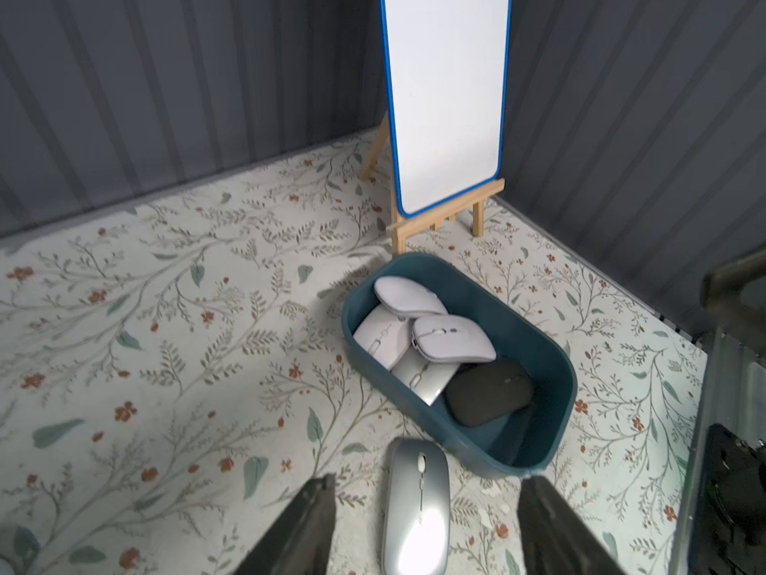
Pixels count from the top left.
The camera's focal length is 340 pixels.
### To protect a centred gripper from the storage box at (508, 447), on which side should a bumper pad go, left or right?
right

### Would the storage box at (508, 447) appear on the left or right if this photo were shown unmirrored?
right

